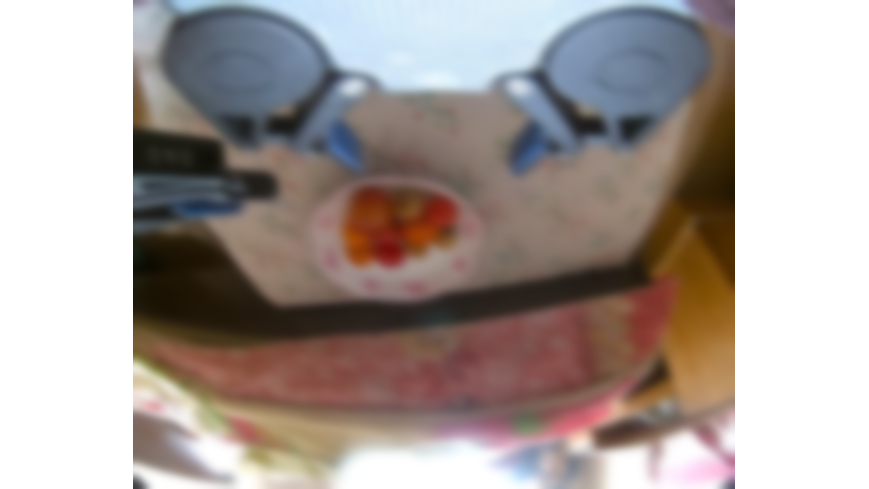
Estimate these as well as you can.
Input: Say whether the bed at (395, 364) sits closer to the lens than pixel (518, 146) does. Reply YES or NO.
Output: NO
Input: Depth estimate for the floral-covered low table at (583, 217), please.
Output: 0.309 meters
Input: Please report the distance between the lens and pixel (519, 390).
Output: 0.316 meters
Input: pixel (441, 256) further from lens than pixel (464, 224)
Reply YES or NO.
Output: YES
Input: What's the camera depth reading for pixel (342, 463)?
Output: 0.319 meters
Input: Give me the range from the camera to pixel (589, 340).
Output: 0.333 meters
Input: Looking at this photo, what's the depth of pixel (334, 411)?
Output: 0.313 meters
